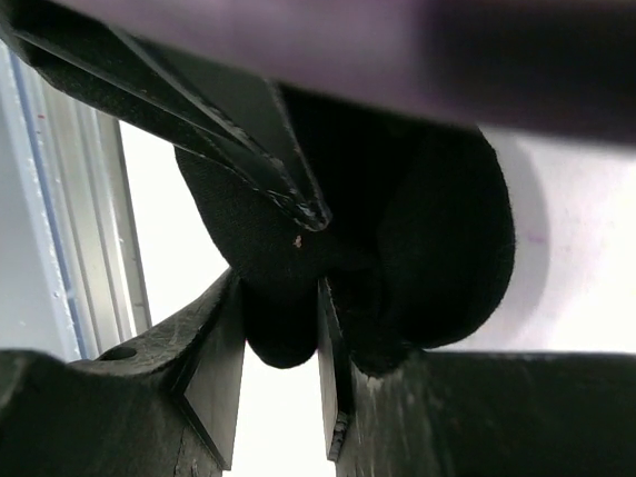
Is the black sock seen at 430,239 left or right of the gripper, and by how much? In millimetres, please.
right 44 millimeters
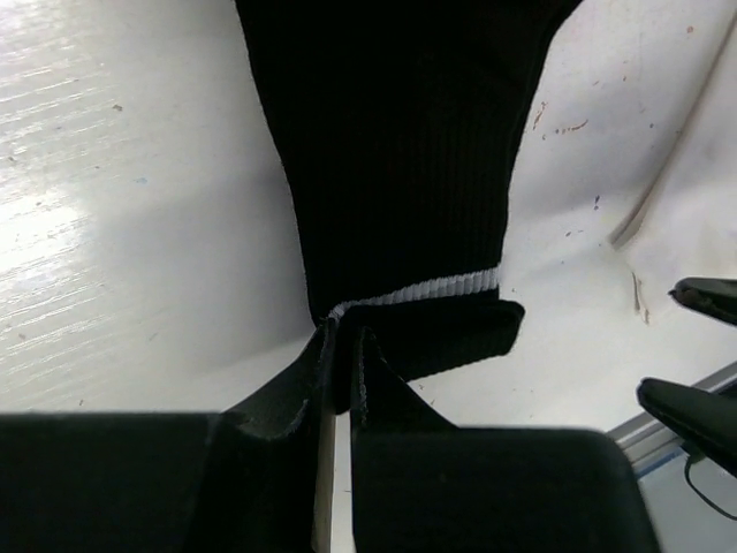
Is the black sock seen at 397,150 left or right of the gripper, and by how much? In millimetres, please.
right 14 millimeters
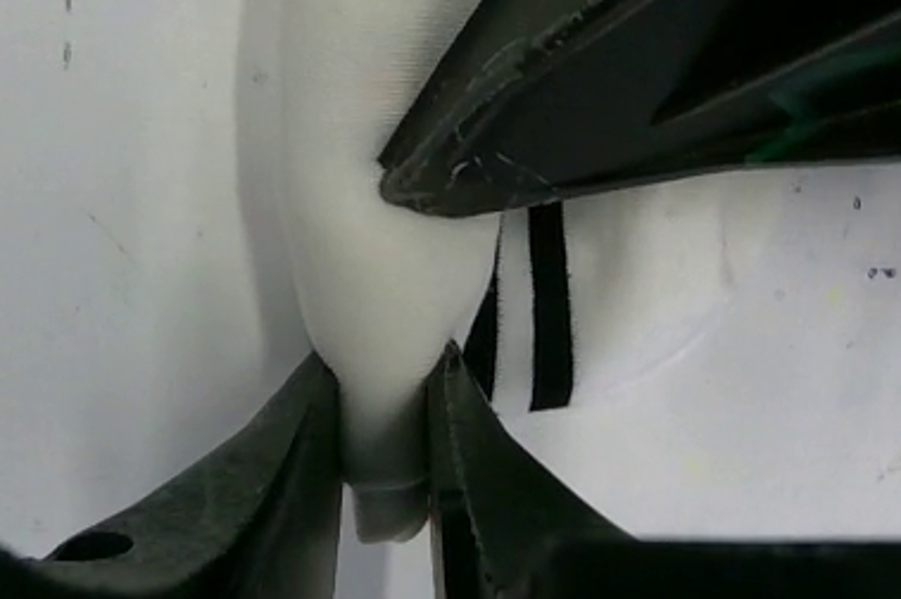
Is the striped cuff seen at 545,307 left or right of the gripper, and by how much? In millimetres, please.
right 27 millimeters
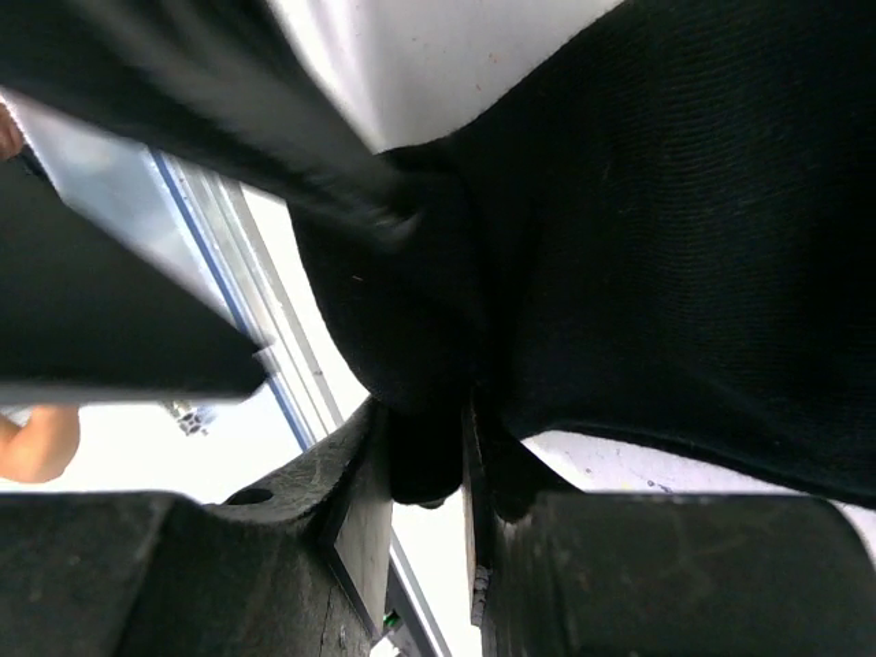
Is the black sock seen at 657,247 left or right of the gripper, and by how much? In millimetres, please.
right 41 millimeters
